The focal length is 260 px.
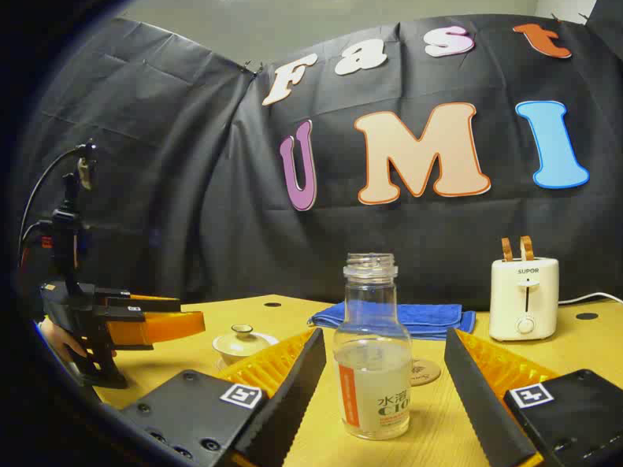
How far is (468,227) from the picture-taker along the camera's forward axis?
20.67 inches

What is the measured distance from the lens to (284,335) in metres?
0.496

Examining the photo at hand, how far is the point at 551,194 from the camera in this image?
379mm

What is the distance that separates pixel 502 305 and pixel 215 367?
0.472 metres

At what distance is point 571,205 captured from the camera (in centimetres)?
34.4

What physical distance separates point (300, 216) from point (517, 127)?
75.4 cm

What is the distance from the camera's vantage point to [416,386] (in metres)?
0.243

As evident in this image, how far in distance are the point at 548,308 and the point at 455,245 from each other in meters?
0.321

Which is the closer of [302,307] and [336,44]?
[302,307]

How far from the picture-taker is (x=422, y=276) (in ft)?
1.967

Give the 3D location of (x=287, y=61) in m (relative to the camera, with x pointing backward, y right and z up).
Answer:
(-1.143, -0.239, 1.096)

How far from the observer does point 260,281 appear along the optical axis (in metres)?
1.028

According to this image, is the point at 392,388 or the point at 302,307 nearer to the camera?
the point at 392,388

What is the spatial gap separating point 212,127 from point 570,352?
5.405 feet

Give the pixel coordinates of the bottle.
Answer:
(372,350)

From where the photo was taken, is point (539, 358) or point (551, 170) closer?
point (539, 358)

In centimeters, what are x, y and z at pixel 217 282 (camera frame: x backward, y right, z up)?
(-111.8, -45.6, -25.5)

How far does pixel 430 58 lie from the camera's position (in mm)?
597
